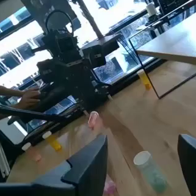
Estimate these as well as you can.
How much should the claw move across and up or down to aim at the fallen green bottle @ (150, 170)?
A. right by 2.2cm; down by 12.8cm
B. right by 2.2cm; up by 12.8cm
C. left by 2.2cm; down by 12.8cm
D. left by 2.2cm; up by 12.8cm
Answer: A.
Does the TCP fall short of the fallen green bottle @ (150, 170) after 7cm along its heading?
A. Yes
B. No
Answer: A.
